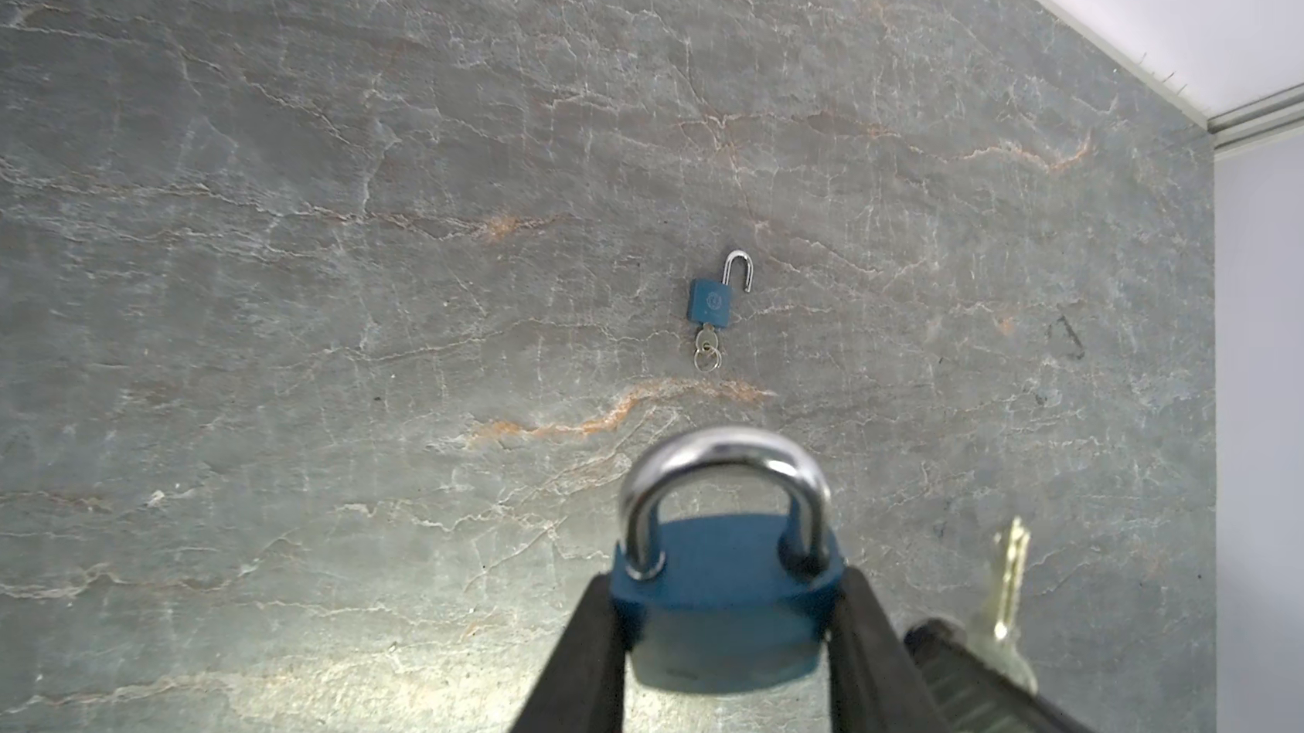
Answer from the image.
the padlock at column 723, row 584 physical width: 3.6 cm
